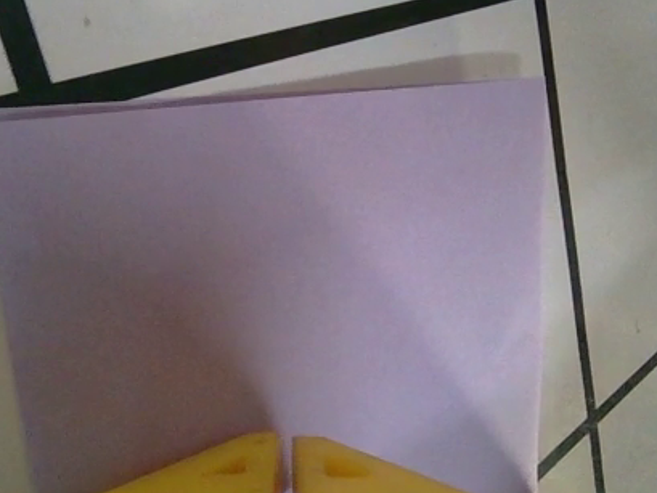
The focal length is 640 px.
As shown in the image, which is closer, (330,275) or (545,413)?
(330,275)

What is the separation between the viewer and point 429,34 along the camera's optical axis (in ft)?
0.357

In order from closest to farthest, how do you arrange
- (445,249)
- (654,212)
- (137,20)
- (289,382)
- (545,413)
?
(137,20)
(289,382)
(445,249)
(545,413)
(654,212)

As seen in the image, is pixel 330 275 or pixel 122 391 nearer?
pixel 122 391

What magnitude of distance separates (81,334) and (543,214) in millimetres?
97

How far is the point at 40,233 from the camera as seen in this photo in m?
0.070

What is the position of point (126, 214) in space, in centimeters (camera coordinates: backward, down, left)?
(-7.7, -0.4, 2.5)

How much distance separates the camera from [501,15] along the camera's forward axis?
121 millimetres

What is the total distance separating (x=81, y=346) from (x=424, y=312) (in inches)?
2.42

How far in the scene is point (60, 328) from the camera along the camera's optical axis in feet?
0.239

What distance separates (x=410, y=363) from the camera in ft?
0.372

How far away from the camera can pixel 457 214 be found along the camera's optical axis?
0.118 meters

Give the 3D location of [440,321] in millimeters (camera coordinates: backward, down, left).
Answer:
(-117, 14, -20)

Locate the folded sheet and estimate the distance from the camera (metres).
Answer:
[277, 248], 0.092 metres

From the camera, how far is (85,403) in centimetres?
7.6

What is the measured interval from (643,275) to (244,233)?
0.120 meters

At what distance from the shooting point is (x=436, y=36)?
0.110 metres
